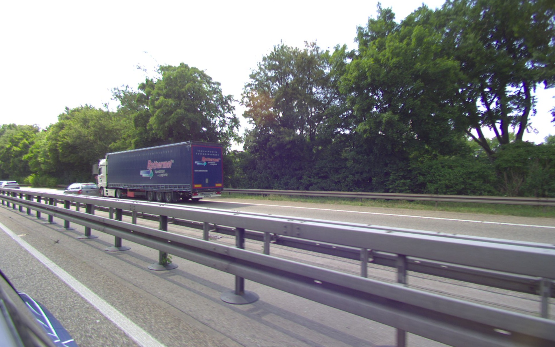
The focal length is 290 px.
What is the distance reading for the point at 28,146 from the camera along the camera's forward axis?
75038mm

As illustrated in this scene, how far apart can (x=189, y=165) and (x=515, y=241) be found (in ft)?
52.4

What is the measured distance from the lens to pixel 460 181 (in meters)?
15.5

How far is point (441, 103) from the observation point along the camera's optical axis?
57.3 feet

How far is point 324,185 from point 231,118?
16.9m

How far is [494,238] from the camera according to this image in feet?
26.1

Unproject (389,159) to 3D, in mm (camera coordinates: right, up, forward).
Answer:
(7455, 822, 18424)

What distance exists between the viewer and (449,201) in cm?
1399

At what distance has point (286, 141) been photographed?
20906 millimetres

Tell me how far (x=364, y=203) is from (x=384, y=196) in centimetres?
115

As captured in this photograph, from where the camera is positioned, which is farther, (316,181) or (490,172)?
(316,181)

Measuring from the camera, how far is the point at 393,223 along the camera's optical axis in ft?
34.5

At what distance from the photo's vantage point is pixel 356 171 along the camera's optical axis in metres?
20.3

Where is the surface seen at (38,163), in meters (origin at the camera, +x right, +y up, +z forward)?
(-50.98, 1.84, 62.57)

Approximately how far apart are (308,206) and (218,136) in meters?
22.3

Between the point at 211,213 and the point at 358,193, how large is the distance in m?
8.54

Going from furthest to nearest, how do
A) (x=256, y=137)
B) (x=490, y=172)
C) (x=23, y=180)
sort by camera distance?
(x=23, y=180) → (x=256, y=137) → (x=490, y=172)

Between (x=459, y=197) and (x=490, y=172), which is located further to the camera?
(x=490, y=172)

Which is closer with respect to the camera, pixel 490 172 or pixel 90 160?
pixel 490 172

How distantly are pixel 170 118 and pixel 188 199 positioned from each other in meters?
13.5

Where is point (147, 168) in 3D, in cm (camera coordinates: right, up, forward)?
(-953, 30, 2186)

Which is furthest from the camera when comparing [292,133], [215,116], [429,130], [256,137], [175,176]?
[215,116]

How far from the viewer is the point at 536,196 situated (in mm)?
13442
